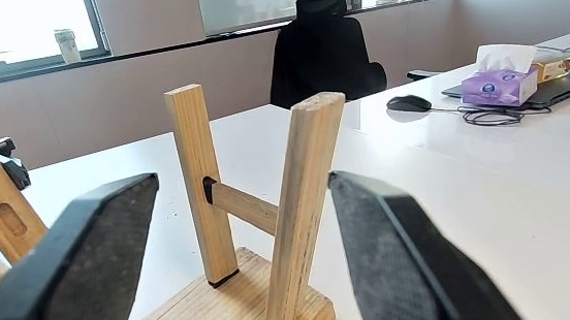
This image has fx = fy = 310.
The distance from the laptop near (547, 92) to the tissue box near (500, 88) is 140 mm.
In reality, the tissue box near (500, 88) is 76 mm wide.
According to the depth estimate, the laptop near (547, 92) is 714 mm from the camera.
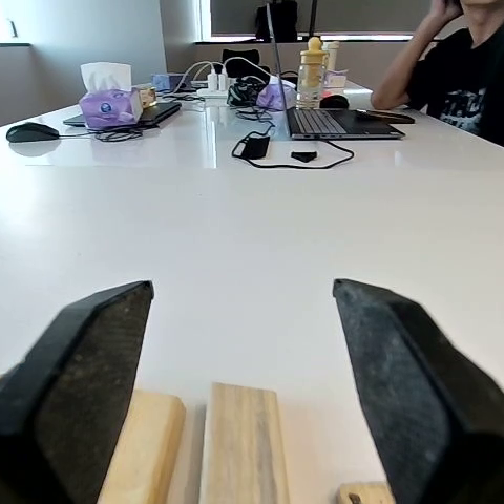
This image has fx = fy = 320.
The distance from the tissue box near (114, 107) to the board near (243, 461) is 751 mm.
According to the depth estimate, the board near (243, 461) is 122 mm from the camera.
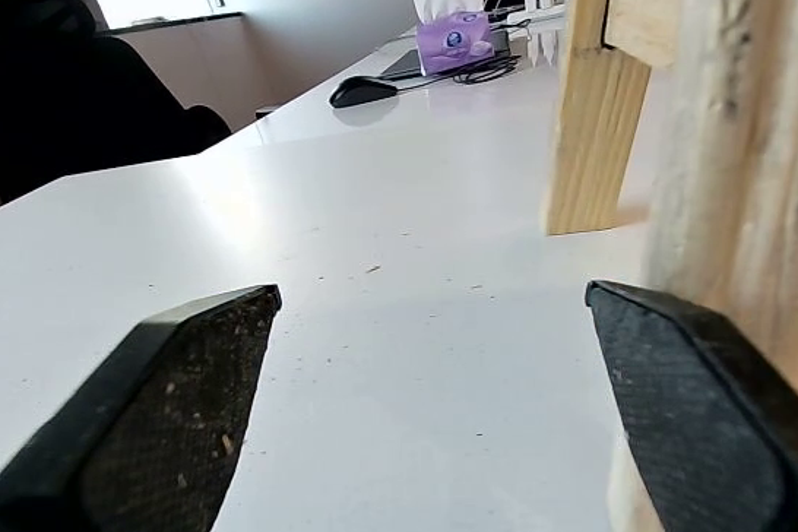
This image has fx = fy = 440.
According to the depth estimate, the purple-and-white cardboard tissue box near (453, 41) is 689 mm from the camera.
